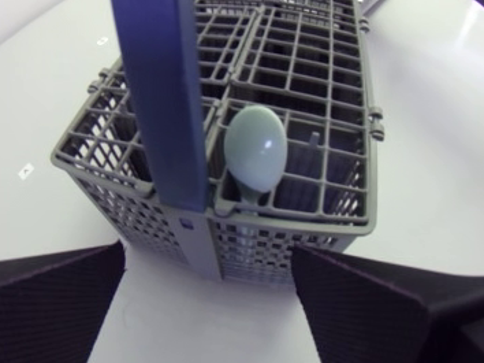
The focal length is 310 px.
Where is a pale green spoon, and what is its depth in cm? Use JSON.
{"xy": [256, 147], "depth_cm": 10.4}
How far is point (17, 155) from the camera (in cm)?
30.1
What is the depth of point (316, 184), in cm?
12.0
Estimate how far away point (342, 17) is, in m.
0.19
